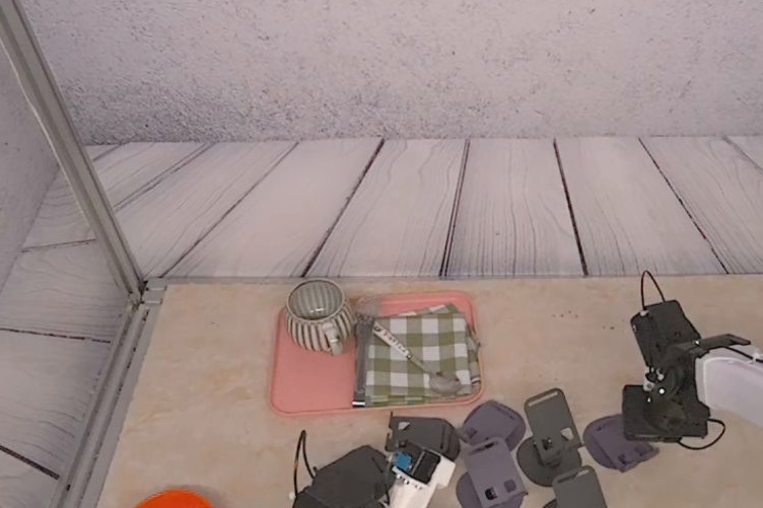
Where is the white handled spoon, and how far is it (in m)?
(448, 383), 1.078 m
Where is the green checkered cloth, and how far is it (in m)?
(441, 339), 1.144 m
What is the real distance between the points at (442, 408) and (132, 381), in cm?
46.2
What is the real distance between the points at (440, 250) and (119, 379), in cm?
52.8
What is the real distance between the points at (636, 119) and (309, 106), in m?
0.450
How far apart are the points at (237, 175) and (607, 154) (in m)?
0.538
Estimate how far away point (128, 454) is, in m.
1.036
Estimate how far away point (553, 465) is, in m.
1.017
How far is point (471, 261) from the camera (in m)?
1.254
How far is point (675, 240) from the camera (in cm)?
122.0
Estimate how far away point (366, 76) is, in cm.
101.4
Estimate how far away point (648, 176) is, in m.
1.137
